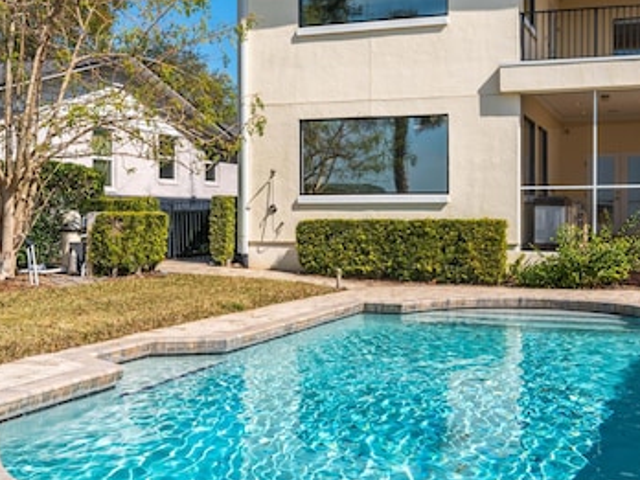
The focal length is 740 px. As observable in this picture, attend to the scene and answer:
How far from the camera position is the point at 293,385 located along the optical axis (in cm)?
738

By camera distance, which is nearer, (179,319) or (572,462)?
(572,462)

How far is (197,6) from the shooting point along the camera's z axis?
13.4m

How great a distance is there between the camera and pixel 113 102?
1368 cm

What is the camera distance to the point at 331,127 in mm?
15384

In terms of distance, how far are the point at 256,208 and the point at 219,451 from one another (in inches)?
427

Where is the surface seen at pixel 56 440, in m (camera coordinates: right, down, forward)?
(-1.91, 1.46, 5.67)

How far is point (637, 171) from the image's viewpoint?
18340mm

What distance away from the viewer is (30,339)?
26.1 feet

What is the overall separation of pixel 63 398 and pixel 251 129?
9836 millimetres

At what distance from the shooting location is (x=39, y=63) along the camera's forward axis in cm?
1313

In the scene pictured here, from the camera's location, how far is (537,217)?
14.4 m

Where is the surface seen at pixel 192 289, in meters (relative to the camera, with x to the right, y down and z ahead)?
(-2.06, 0.81, 12.36)

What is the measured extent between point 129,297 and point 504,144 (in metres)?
7.30

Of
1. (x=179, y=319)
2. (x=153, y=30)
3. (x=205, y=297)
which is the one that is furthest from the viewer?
(x=153, y=30)

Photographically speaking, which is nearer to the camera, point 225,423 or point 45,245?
point 225,423

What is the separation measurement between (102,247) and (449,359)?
788 cm

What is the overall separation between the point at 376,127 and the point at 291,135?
6.19ft

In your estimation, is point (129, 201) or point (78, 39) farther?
point (129, 201)

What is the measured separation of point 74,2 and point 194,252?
25.8 feet

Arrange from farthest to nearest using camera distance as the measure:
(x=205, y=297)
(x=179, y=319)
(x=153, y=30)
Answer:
(x=153, y=30) > (x=205, y=297) > (x=179, y=319)

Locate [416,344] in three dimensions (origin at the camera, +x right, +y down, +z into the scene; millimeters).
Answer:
(1215, 1309, 9153)

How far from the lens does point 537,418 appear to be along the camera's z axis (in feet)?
20.1
